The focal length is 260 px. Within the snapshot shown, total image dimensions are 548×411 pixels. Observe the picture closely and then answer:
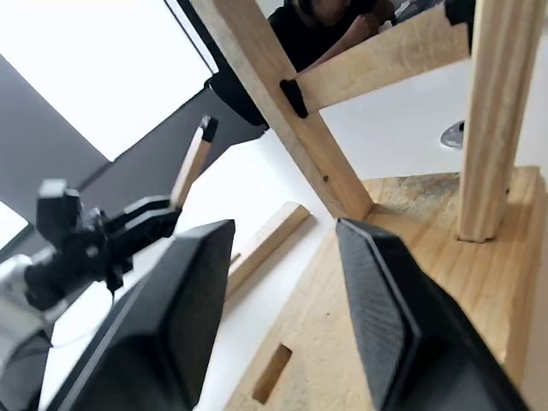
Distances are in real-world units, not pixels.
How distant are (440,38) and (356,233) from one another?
0.099m

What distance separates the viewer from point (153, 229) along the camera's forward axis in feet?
0.968

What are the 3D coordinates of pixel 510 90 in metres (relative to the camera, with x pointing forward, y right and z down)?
(0.097, 0.089, -0.049)

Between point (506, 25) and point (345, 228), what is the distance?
3.48 inches

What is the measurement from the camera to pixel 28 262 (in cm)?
29.0

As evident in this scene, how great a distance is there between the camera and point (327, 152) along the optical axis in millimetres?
197

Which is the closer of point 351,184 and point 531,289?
point 531,289

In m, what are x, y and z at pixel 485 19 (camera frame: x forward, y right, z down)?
(0.089, 0.073, -0.070)

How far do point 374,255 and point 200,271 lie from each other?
0.046m

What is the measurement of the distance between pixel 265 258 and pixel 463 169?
0.237 m

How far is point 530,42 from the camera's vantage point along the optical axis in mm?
87

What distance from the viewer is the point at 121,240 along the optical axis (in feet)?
0.928

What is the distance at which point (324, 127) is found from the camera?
0.195m

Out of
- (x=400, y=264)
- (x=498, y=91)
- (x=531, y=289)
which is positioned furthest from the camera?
(x=531, y=289)

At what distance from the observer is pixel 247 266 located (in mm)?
324

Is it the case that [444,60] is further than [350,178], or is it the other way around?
[350,178]

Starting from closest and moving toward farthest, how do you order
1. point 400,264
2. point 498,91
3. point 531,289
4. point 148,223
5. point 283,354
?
1. point 400,264
2. point 498,91
3. point 531,289
4. point 283,354
5. point 148,223

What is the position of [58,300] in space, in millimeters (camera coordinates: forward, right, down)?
(292, -246, 91)

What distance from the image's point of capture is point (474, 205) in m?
0.137

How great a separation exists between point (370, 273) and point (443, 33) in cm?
11.1

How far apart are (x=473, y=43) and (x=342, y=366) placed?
163 mm

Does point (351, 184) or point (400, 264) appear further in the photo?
point (351, 184)

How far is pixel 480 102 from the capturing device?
10.6 cm
